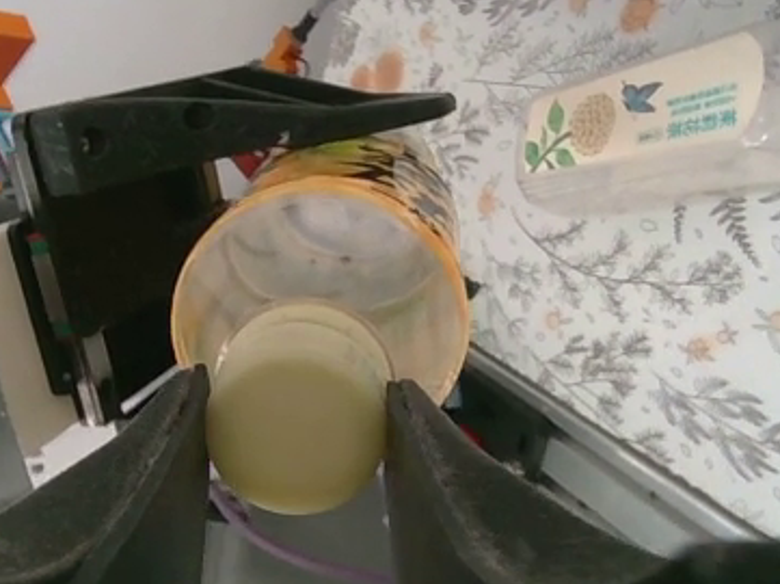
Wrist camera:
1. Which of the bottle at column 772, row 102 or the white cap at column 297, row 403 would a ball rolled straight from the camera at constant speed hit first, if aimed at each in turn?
The white cap
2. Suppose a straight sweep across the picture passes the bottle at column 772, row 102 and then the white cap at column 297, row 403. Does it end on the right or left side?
Left
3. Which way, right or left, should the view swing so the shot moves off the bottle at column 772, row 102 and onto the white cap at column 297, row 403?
Left
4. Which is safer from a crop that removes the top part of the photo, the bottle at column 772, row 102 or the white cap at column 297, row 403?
The white cap
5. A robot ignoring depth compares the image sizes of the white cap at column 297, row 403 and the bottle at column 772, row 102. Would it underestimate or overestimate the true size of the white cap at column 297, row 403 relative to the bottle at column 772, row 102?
Overestimate
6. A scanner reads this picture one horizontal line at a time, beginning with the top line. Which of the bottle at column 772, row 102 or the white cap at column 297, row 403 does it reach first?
The bottle
